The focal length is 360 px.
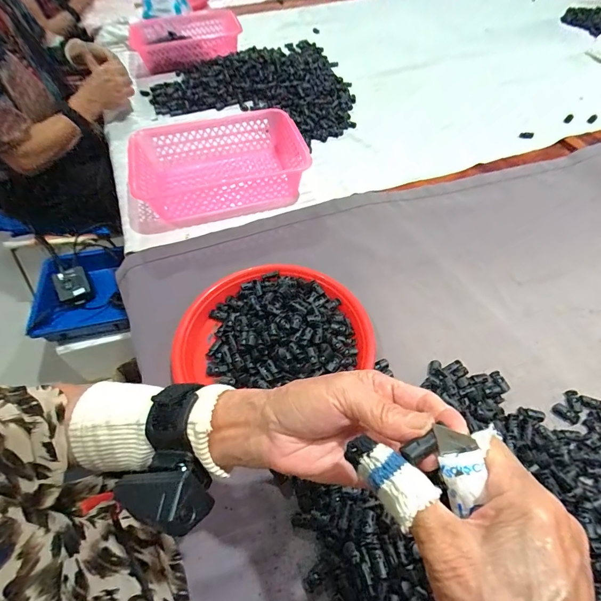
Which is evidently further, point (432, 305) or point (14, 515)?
point (432, 305)

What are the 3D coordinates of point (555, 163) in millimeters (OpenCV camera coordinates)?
(520, -278, 727)

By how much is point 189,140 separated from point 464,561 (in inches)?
30.90

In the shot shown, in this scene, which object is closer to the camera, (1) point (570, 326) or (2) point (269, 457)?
(2) point (269, 457)

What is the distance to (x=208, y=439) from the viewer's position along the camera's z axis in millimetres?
249

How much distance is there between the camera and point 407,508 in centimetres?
16.3

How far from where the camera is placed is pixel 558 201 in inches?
25.89

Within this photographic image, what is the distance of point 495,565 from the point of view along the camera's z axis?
0.465ft

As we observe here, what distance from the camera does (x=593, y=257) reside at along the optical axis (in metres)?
0.589

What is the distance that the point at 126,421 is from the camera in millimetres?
271

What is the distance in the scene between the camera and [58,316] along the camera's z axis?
87.3 cm

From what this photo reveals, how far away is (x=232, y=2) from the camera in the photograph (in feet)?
5.043

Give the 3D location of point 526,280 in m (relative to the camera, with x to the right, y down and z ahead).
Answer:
(0.358, -0.032, 0.567)

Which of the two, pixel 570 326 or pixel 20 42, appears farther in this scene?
pixel 20 42

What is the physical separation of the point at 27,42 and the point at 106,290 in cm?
59.4

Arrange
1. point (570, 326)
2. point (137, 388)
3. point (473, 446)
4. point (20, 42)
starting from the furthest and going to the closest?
1. point (20, 42)
2. point (570, 326)
3. point (137, 388)
4. point (473, 446)

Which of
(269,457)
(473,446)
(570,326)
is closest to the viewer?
(473,446)

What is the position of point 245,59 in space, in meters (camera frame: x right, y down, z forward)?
(-0.145, -0.638, 0.947)

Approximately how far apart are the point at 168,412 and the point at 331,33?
1.375 m

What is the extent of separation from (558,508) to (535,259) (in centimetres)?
53.7

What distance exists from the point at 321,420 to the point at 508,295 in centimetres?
46.7

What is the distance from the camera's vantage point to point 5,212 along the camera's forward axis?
929 millimetres

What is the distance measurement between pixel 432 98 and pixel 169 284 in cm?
76.9
